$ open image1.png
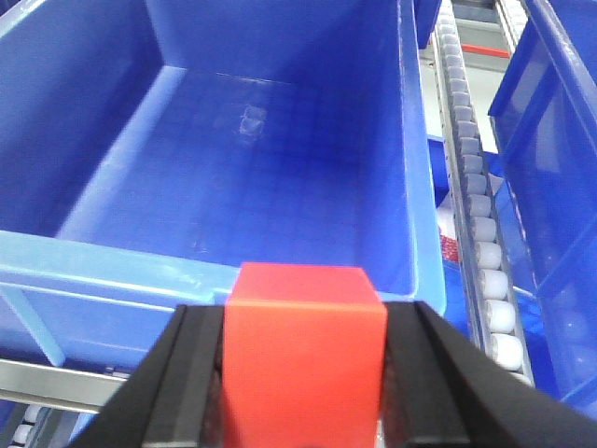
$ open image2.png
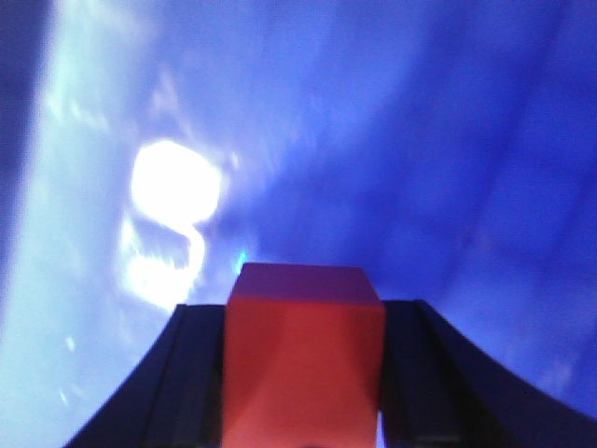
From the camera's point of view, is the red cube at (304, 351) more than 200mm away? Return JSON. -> {"answer": false}
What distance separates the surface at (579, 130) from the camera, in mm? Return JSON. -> {"answer_mm": 181}
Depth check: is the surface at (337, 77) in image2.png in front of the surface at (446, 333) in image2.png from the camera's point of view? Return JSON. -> {"answer": false}
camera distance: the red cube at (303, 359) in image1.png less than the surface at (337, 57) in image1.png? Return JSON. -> {"answer": true}
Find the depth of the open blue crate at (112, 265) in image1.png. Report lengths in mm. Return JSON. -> {"answer_mm": 236}
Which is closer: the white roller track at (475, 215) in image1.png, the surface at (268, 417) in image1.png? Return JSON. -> {"answer": "surface at (268, 417) in image1.png"}
